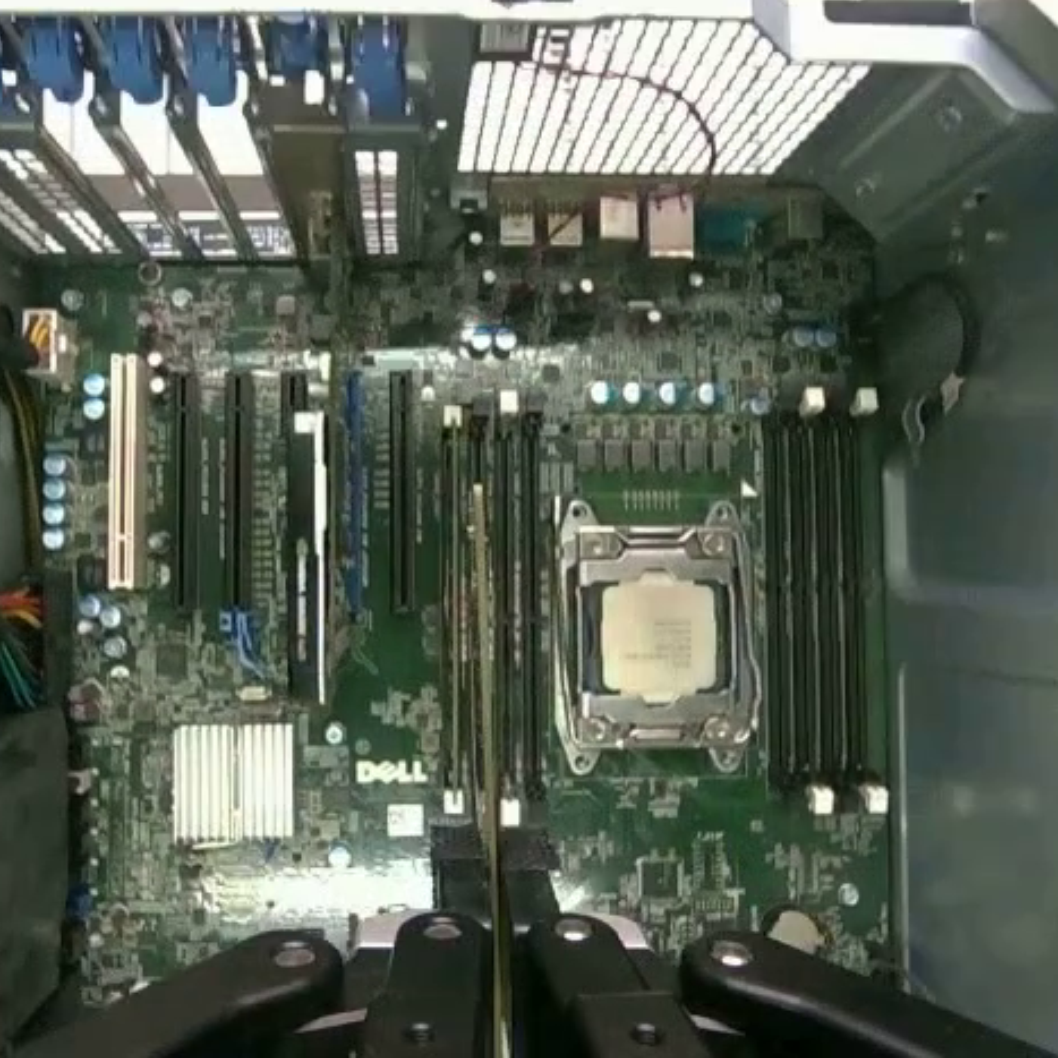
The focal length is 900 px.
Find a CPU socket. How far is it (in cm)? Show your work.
Position in the image: (655, 671)
Edge pixels: (652, 526), (659, 748)
Size in pixels = √((659 - 652)² + (748 - 526)²) = 222 px
Real size ≈ 8.3 cm
Depth = focal length · real size / size in pixels = 900 · 8.3 / 222 = 33.6 cm
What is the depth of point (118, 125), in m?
0.241
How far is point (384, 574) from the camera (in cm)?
34.0
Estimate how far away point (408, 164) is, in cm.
26.0
